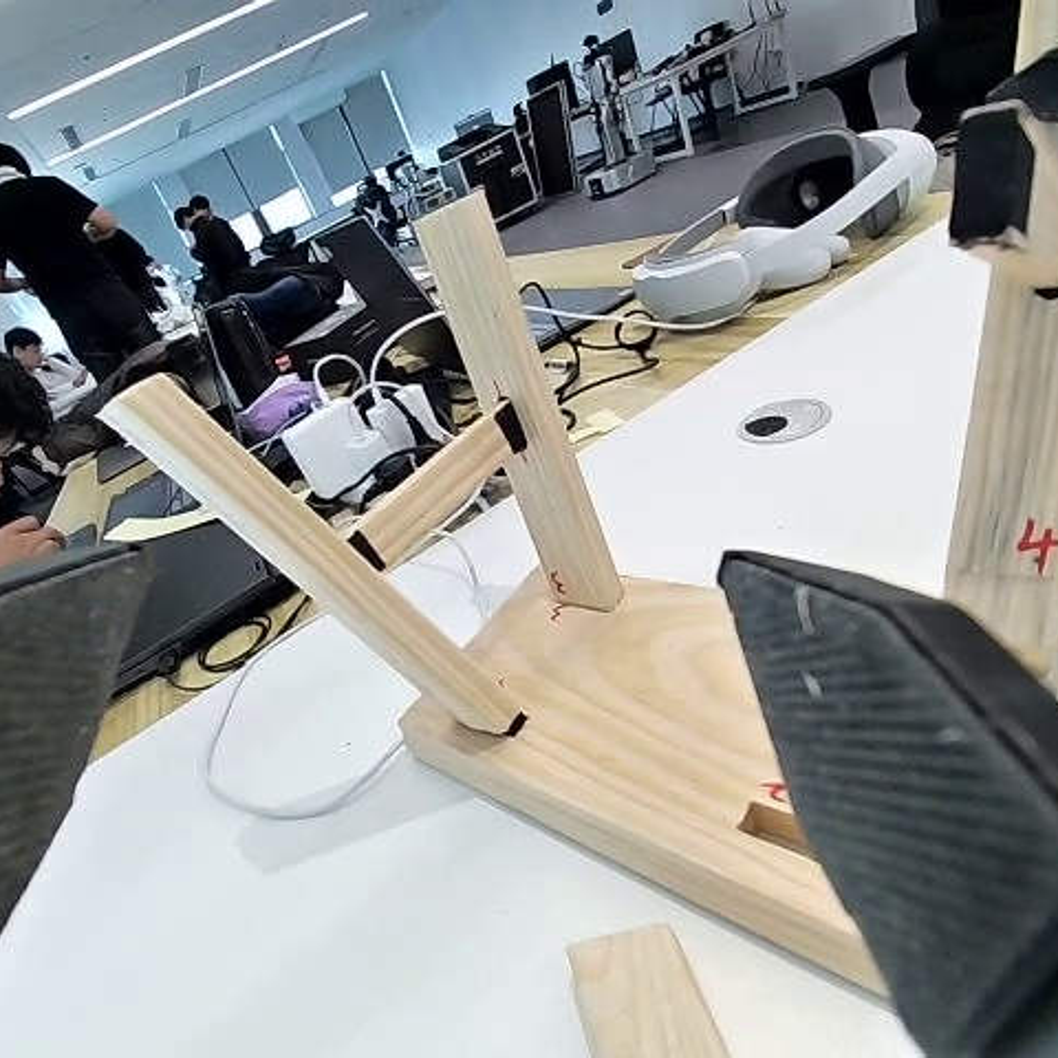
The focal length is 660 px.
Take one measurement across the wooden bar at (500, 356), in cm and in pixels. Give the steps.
Physical size ≈ 20.3 cm
Endpoints: (447, 206), (589, 607)
Size in the image = sqrt((589 - 447)^2 + (607 - 206)^2) = 425 px
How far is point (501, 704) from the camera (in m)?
0.308
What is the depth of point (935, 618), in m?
0.063
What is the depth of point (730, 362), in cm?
61.0
